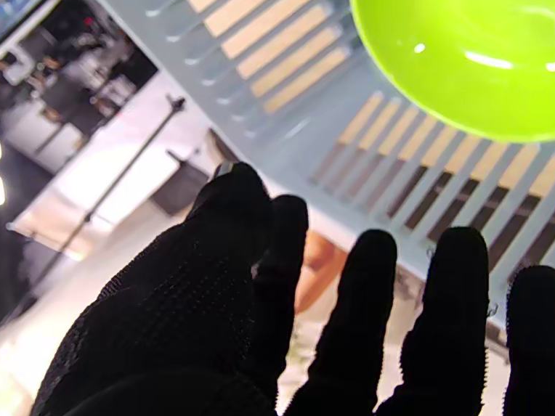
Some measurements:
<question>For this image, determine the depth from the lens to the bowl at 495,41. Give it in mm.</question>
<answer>Around 237 mm.</answer>
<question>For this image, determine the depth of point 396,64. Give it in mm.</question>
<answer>Around 263 mm.</answer>
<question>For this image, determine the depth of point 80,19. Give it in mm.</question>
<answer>Around 3615 mm.</answer>
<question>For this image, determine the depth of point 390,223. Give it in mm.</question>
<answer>Around 300 mm.</answer>
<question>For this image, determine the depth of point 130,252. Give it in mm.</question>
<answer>Around 902 mm.</answer>
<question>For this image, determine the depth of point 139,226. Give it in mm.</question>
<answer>Around 963 mm.</answer>
